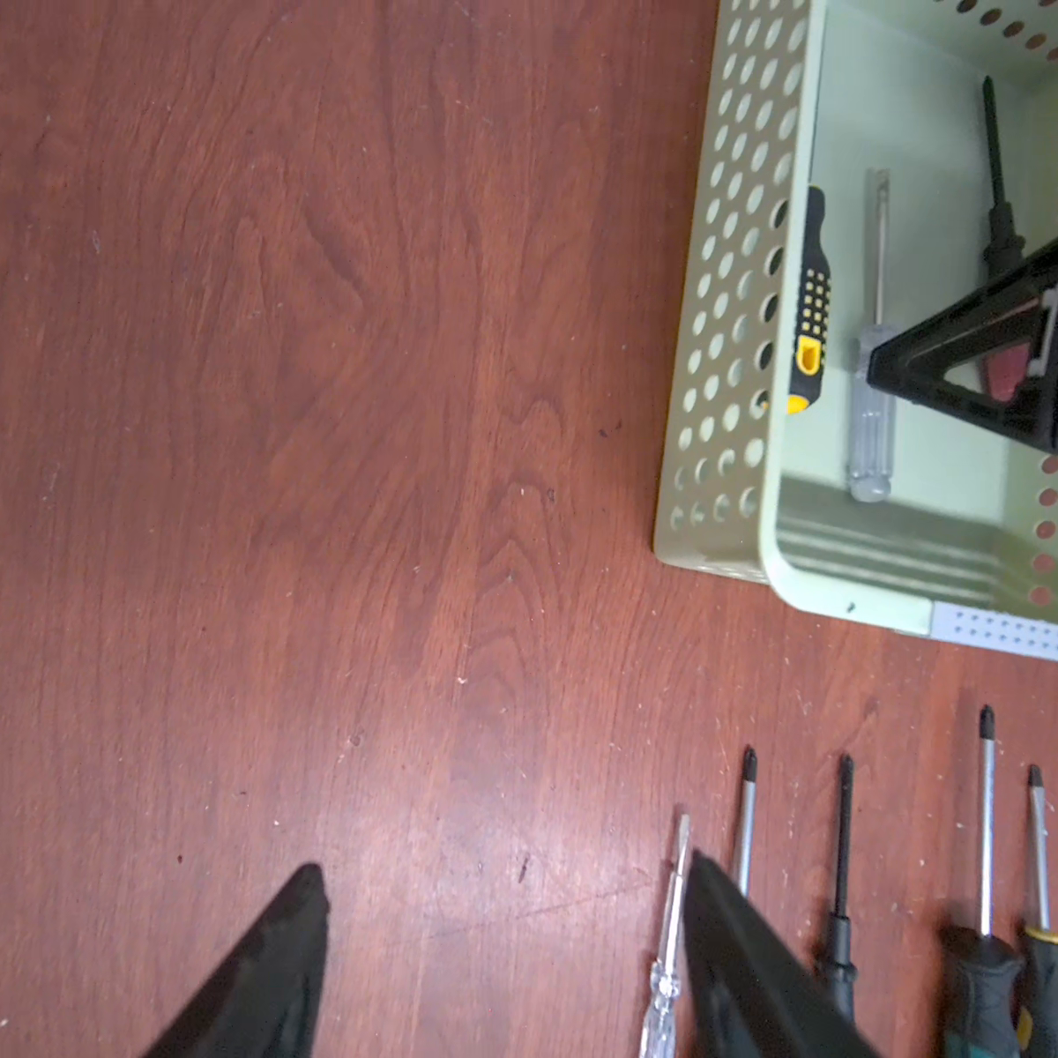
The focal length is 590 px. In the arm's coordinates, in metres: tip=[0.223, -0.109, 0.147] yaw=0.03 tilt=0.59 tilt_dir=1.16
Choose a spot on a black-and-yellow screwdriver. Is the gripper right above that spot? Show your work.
Black-and-yellow screwdriver: pixel (1044, 994)
Where the gripper would land: (416, 698)
Error right in the image ≈ 0.292 m
Error up in the image ≈ -0.141 m
Image right, in the arm's axes = (cos(yaw), sin(yaw)) = (cos(0.03), sin(0.03)) = (1.000, 0.030)
Image up, in the arm's axes = (-sin(yaw), cos(yaw)) = (-0.030, 1.000)
Move = error right * image right + error up * image up = 0.292 * (1.000, 0.030) + (-0.141) * (-0.030, 1.000) = (0.296, -0.132) m
New position = tip + move = (0.223, -0.109) + (0.296, -0.132) = (0.519, -0.241) m
Distance to move = sqrt(0.296^2 + (-0.132)^2) = 0.324 m
Lined up (within 0.02 m)? 0.324 >= 0.02, so no
